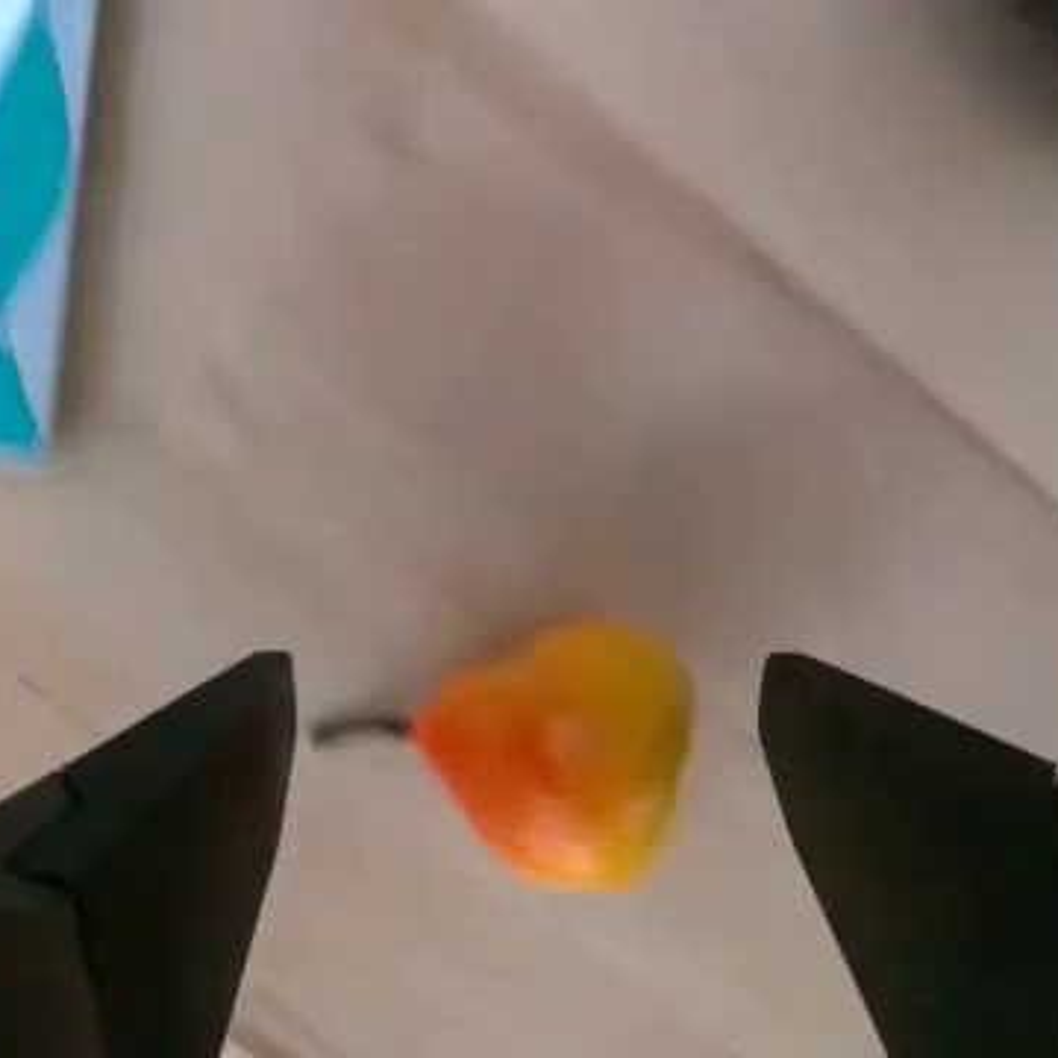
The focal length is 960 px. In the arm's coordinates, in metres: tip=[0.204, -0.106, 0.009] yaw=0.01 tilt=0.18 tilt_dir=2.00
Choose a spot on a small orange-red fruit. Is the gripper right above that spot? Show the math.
Small orange-red fruit: pixel (565, 747)
Where the gripper would land: (536, 700)
Offset right in the picture ~ 0.004 m
Offset up in the picture ~ -0.005 m
Picture right, in the arm's axes = (cos(yaw), sin(yaw)) = (cos(0.01), sin(0.01)) = (1.000, 0.010)
Picture up, in the arm's axes = (-sin(yaw), cos(yaw)) = (-0.010, 1.000)
Move = offset right * picture right + offset up * picture up = 0.004 * (1.000, 0.010) + (-0.005) * (-0.010, 1.000) = (0.004, -0.005) m
New position = tip + move = (0.204, -0.106) + (0.004, -0.005) = (0.208, -0.111) m
Distance to move = sqrt(0.004**2 + (-0.005)**2) = 0.006 m
Lined up (within 0.02 m)? 0.006 < 0.02, so yes
